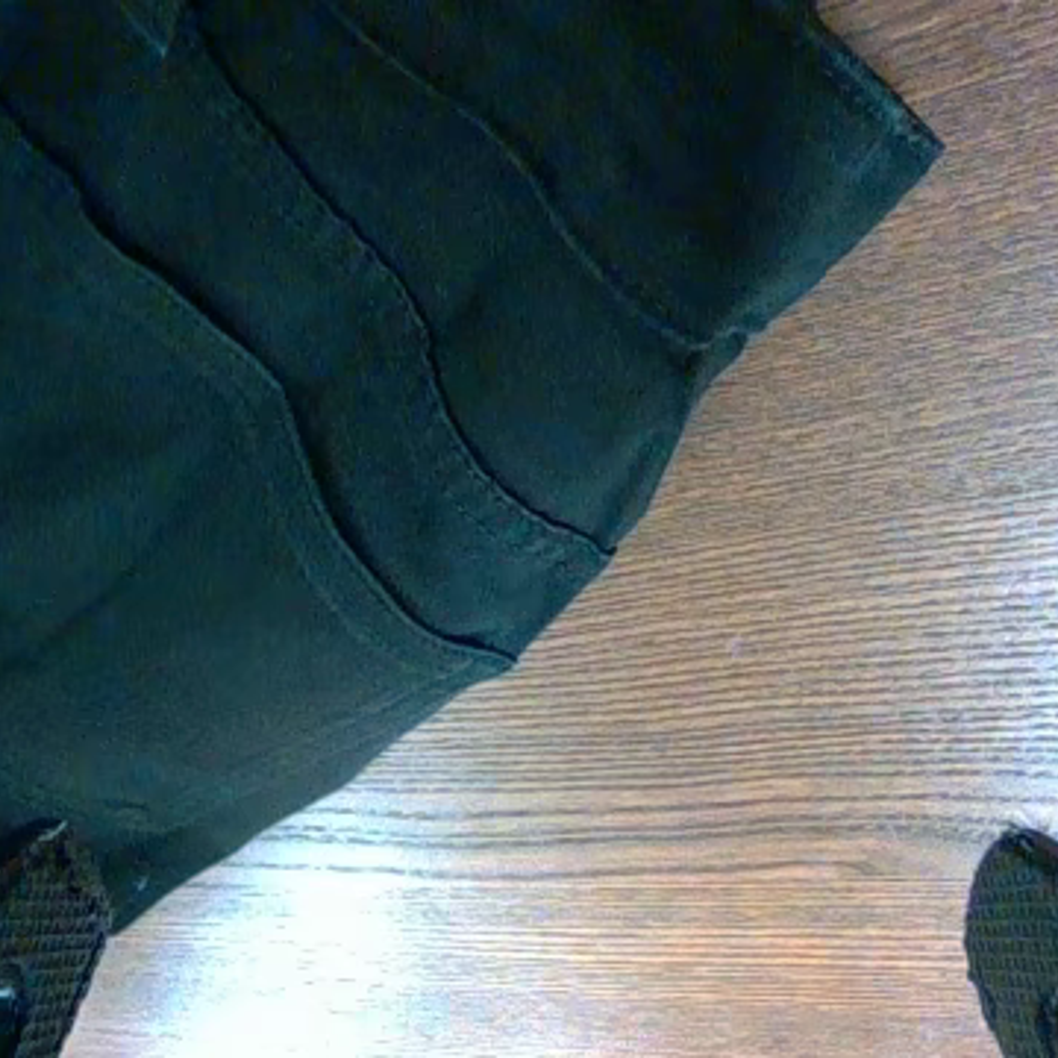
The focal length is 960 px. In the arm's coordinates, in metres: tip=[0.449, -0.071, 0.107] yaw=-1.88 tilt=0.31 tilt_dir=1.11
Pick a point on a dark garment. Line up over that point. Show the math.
Dark garment: at (239, 298)
Spot straight below the gripper: (707, 497)
Gap right in the image: about -0.098 m
Gap up in the image: about 0.038 m
Image right, in the arm's axes = (cos(yaw), sin(yaw)) = (cos(-1.88), sin(-1.88)) = (-0.304, -0.953)
Image up, in the arm's axes = (-sin(yaw), cos(yaw)) = (0.953, -0.304)
Move = gap right * image right + gap up * image up = -0.098 * (-0.304, -0.953) + 0.038 * (0.953, -0.304) = (0.066, 0.082) m
Target = tip + move = (0.449, -0.071) + (0.066, 0.082) = (0.515, 0.011) m
Length of the move = sqrt(0.066^2 + 0.082^2) = 0.105 m
Lined up before the move (within 0.02 m)? 0.105 >= 0.02, so no
